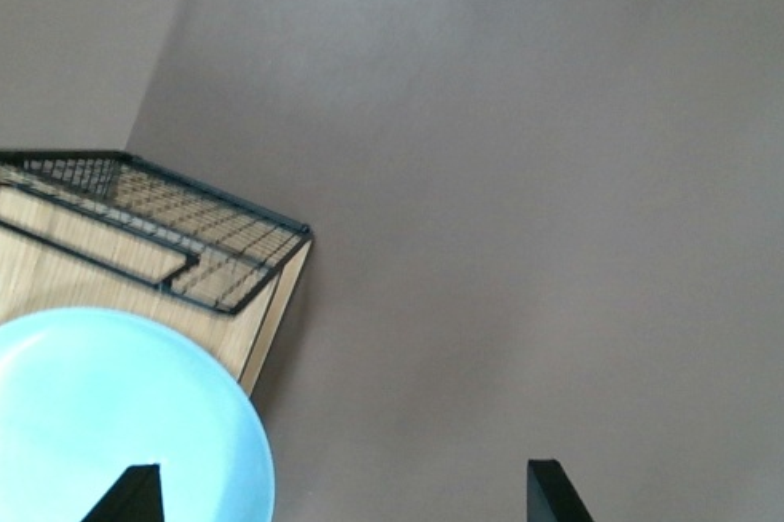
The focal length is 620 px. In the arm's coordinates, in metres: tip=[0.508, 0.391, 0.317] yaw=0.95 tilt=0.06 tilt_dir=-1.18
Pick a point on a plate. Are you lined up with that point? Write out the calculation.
Plate: pixel (67, 396)
Spot straight below the gripper: (380, 254)
Offset right in the picture ~ -0.159 m
Offset up in the picture ~ -0.042 m
Picture right, in the arm's axes = (cos(yaw), sin(yaw)) = (cos(0.95), sin(0.95)) = (0.582, 0.813)
Picture up, in the arm's axes = (-sin(yaw), cos(yaw)) = (-0.813, 0.582)
Move = offset right * picture right + offset up * picture up = -0.159 * (0.582, 0.813) + (-0.042) * (-0.813, 0.582) = (-0.058, -0.154) m
Goal = tip + move = (0.508, 0.391) + (-0.058, -0.154) = (0.450, 0.237) m
Distance to move = sqrt((-0.058)**2 + (-0.154)**2) = 0.165 m
Lined up (within 0.02 m)? 0.165 >= 0.02, so no
